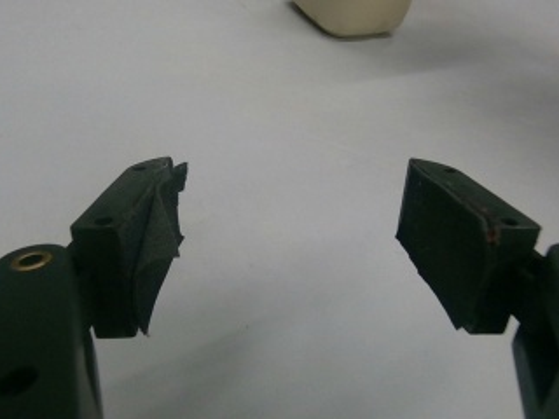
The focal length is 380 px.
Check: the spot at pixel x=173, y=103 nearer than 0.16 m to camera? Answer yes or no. No
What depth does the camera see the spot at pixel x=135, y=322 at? Depth: 0.081 m.
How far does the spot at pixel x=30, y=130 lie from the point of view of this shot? It's about 0.171 m away.
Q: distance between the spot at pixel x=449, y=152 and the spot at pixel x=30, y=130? Close to 0.224 m.
